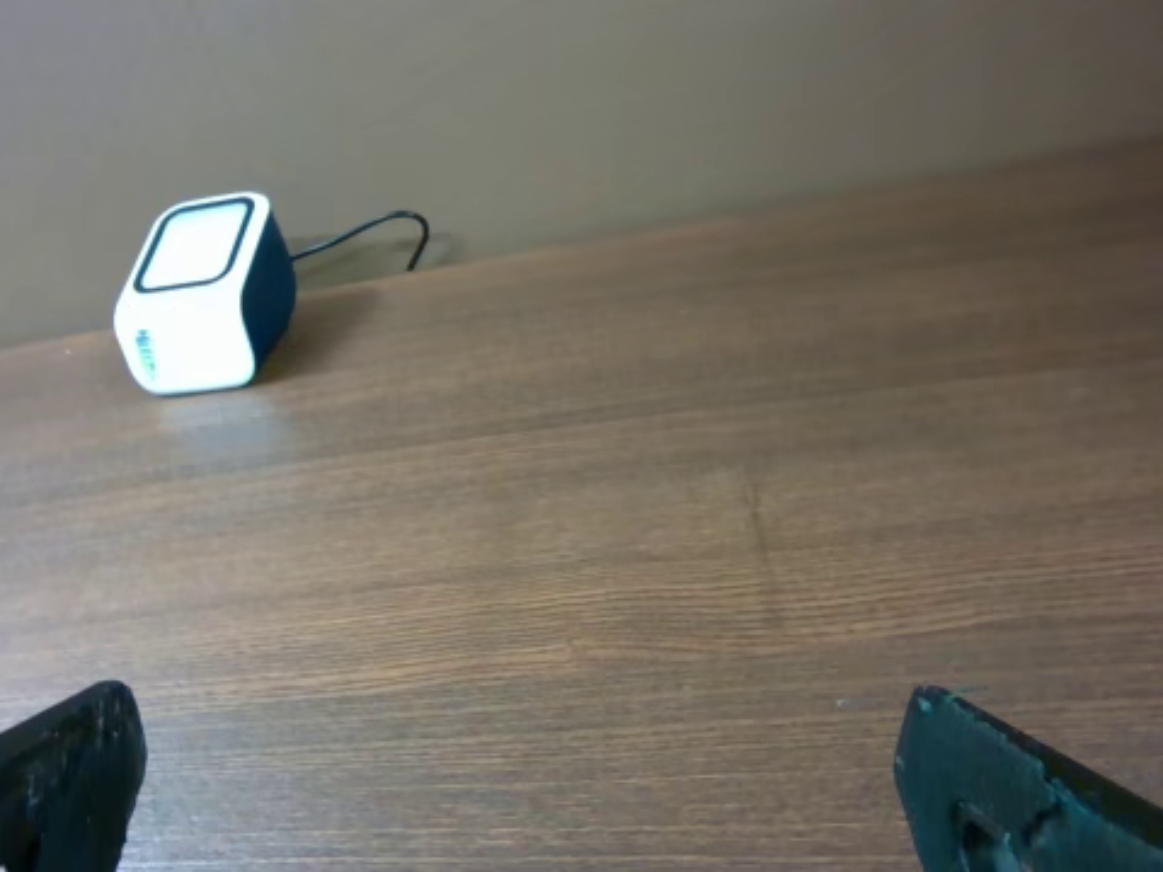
Input: What's the grasp width for the white barcode scanner at x=207, y=299, in centimetres?
Output: 11.3 centimetres
Input: How far off is the white barcode scanner at x=207, y=299 from whoever took this picture, in centimetres?
Output: 47.5 centimetres
